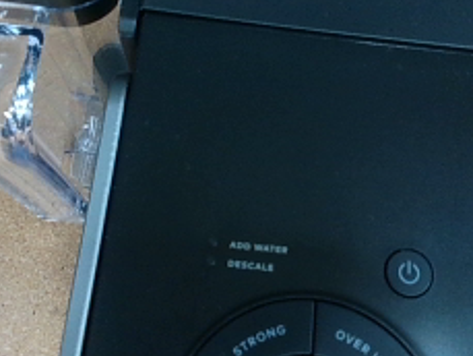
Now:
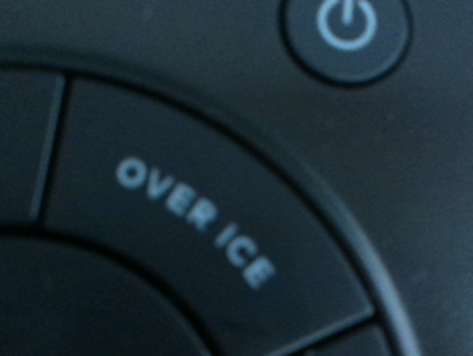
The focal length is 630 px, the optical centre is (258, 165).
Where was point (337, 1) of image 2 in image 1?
[405, 265]
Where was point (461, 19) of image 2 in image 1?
[451, 269]
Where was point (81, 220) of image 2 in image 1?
[325, 352]
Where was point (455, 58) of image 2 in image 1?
[450, 284]
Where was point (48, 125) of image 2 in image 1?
[311, 319]
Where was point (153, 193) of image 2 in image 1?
[348, 342]
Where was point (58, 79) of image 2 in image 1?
[312, 303]
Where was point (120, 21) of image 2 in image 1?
[329, 278]
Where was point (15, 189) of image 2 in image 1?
[303, 342]
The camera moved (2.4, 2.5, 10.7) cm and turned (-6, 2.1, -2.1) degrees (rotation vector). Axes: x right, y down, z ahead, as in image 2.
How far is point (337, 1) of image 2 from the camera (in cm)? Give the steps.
In image 1: (405, 265)
Lens distortion: small
With the camera's turn undone = (405, 265) rotated by (6, -2.1, 2.1) degrees = (377, 203)
Parallax in y = 203 - 1 = 202 px
Pixels from centre = 203 - 165 = 38 px
Depth = (focal length × move down - pixels from centre × move ahead) / parallax = (630 × 2.5 - 38 × 10.7) / 202 = (1575 - 406.6) / 202 = 1168.4 / 202 = 5.8 cm
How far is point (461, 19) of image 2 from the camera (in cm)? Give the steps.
In image 1: (451, 269)
Lens distortion: small
With the camera's turn undone = (451, 269) rotated by (6, -2.1, 2.1) degrees = (421, 208)
Parallax in y = 208 - 19 = 189 px
Pixels from centre = 208 - 165 = 43 px
Depth = (focal length × move down - pixels from centre × move ahead) / parallax = (630 × 2.5 - 43 × 10.7) / 189 = (1575 - 460.1) / 189 = 1114.9 / 189 = 5.9 cm
